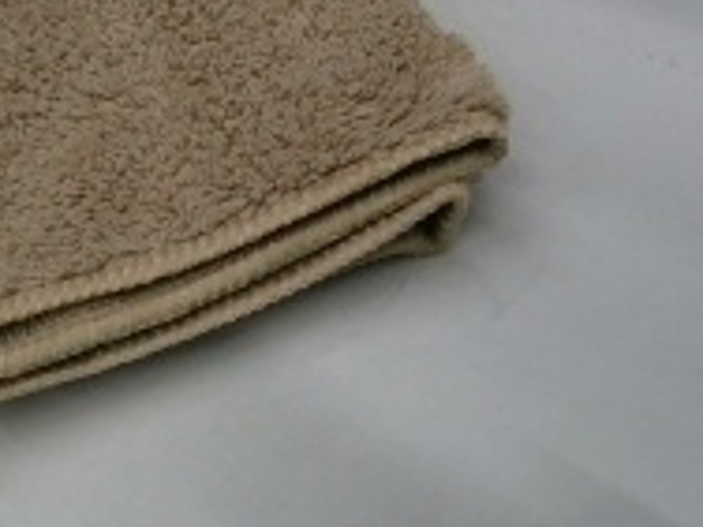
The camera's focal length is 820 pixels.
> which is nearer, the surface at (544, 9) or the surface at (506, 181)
The surface at (506, 181).
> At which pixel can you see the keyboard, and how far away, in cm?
This photo doesn't show any keyboard.
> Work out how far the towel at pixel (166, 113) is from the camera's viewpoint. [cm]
17.2 cm.
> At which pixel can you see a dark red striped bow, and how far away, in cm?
This photo doesn't show any dark red striped bow.
